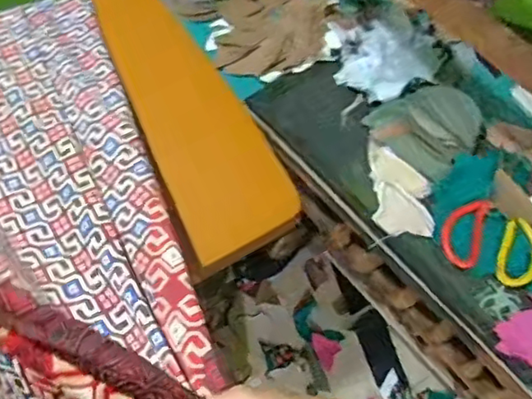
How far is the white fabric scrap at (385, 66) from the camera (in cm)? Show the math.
Edge pixels: (338, 60), (437, 60)
True size ~ 15.4 cm
Size in the image = 437 - 338 = 99 px
Focal length ~ 600 px
Depth = focal length * true size / size in the image = 600 * 15.4 / 99 = 93.3 cm
